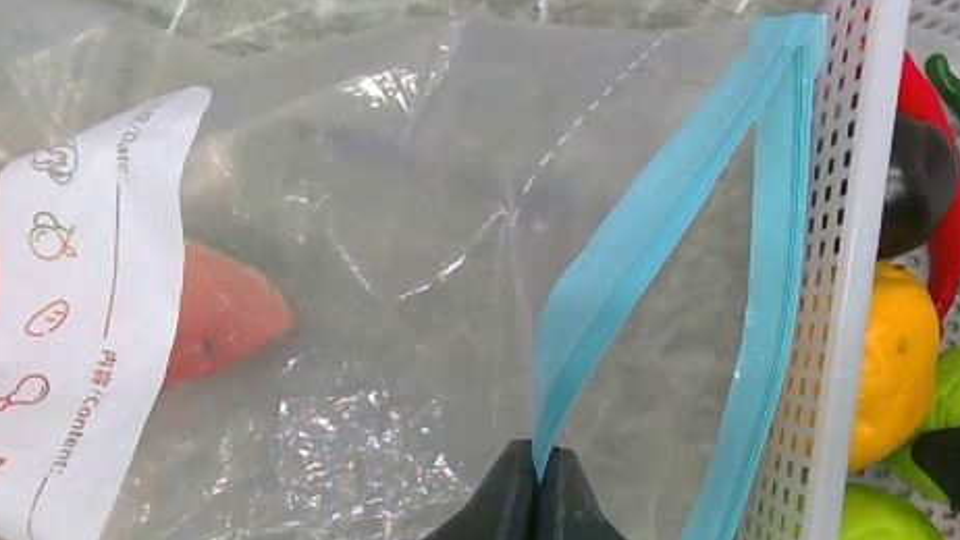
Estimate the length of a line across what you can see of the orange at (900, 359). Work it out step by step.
Physical size ~ 7.2 cm
Edges: (887, 454), (913, 275)
Size in the image = sqrt((913 - 887)**2 + (454 - 275)**2) = 181 px
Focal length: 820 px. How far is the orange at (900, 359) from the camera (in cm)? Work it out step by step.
Distance = focal length * physical size / size in the image = 820 * 7.2 / 181 = 32.6 cm
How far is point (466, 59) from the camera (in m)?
0.313
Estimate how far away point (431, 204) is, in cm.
31.1
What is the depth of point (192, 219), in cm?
27.7
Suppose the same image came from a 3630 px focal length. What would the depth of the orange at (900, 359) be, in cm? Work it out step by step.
Distance = focal length * physical size / size in the image = 3630 * 7.2 / 181 = 144.4 cm
